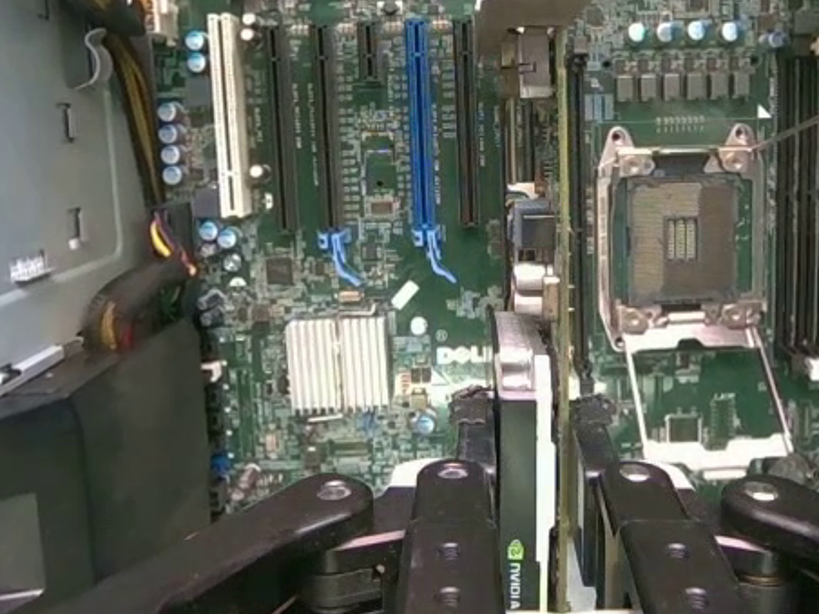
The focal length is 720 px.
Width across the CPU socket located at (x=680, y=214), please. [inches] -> 3.0 inches
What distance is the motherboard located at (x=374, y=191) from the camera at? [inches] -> 12.4 inches
